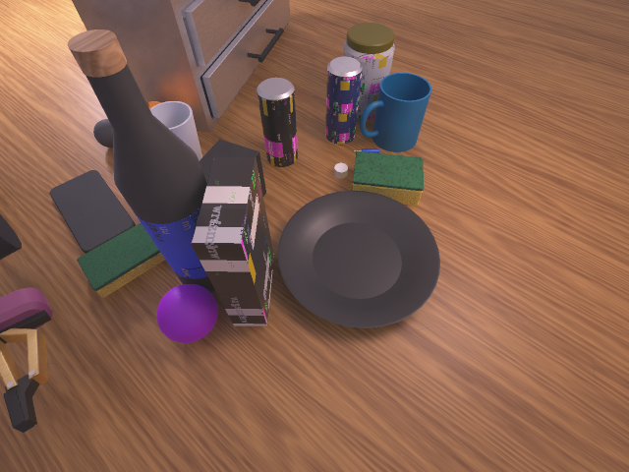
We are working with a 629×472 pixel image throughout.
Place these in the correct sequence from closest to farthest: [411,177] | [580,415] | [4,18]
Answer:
1. [580,415]
2. [411,177]
3. [4,18]

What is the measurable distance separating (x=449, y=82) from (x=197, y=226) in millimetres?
663

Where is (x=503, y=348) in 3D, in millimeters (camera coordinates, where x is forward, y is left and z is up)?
(413, -223, -133)

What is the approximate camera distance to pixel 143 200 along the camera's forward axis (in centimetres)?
30.5

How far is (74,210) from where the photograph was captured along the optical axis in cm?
52.6

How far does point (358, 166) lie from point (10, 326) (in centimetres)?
44.5

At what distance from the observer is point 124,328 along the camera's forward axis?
42.8 centimetres

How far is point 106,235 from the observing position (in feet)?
1.64

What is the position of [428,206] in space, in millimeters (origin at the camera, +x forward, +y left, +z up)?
(538, -176, 45)

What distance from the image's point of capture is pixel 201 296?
15.35 inches

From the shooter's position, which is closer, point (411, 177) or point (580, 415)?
point (580, 415)

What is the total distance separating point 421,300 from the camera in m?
0.42

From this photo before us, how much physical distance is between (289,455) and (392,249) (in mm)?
279

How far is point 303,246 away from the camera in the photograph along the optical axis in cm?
48.6

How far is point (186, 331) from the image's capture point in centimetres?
37.6

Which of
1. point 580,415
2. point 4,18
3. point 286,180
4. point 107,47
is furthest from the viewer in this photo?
point 4,18

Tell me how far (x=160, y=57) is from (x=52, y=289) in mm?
371

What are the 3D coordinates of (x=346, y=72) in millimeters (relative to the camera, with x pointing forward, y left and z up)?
(512, -47, 239)

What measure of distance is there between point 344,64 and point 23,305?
0.49 m

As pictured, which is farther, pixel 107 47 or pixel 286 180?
pixel 286 180

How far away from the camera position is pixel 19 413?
269mm

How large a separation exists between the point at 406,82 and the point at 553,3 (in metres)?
0.72
